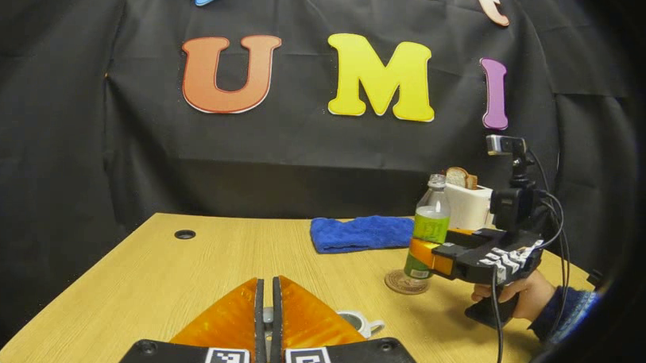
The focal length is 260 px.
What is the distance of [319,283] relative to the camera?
409mm

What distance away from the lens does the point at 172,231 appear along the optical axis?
0.525 m

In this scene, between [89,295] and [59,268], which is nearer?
[89,295]

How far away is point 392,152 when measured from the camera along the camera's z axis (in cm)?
71.7

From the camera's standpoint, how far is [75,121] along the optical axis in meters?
0.435

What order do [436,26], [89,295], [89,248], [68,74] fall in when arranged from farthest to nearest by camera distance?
[436,26] > [89,248] > [68,74] > [89,295]

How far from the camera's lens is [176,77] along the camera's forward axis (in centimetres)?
60.6

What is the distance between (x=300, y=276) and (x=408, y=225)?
349mm

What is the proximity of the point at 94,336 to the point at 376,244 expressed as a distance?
563mm

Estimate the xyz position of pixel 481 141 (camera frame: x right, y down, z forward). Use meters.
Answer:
(0.551, -0.144, 0.739)

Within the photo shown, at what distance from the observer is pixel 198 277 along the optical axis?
363 mm

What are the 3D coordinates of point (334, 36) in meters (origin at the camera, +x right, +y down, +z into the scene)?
(0.061, -0.488, 0.648)

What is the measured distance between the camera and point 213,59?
625 millimetres

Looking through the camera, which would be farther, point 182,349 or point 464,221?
point 464,221

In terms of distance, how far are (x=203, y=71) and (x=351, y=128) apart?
0.476 metres

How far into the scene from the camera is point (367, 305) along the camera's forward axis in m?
0.352

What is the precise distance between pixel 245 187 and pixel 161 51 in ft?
1.856

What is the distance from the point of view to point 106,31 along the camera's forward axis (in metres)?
0.450

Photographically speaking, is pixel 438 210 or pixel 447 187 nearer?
pixel 438 210

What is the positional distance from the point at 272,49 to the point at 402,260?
71.8 cm

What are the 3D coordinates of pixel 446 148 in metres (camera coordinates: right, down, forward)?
(0.395, -0.113, 0.732)

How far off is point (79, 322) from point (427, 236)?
1.658 ft

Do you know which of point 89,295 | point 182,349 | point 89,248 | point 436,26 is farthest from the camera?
point 436,26
